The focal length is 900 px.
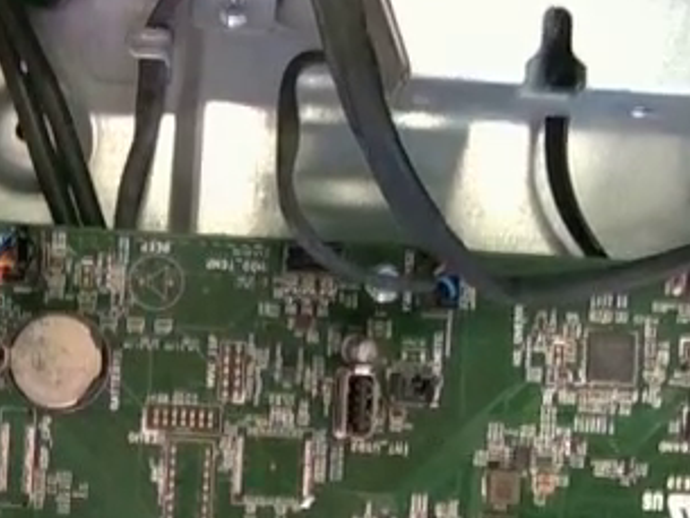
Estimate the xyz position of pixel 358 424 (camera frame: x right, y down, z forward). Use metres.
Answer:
(0.003, 0.035, 0.188)

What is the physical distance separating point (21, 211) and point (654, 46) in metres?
0.145

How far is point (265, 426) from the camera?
0.646ft

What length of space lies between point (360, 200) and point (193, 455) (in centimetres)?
7.3

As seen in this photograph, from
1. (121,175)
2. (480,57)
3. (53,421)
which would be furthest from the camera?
(121,175)

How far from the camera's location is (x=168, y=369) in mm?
196

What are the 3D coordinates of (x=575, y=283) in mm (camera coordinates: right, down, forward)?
(49, 6, 200)

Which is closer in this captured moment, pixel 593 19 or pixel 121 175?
pixel 593 19

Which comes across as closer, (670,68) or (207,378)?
(670,68)

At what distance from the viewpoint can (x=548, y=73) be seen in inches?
5.16

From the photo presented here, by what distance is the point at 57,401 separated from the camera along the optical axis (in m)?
0.186

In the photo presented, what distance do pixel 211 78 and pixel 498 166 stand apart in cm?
7.3

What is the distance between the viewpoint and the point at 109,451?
191 millimetres

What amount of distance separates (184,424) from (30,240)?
0.052 meters

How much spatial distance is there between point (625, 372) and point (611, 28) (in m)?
0.101

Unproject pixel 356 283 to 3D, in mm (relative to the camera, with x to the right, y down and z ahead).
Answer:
(2, 6, 204)

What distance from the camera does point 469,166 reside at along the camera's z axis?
0.227 metres

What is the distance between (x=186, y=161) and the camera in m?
0.218

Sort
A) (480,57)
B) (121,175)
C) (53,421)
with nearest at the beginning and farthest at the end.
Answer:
(480,57) → (53,421) → (121,175)

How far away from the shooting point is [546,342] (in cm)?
20.8

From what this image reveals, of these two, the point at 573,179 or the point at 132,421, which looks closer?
the point at 132,421

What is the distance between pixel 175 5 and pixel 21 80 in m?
0.040

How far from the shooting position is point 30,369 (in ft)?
0.610
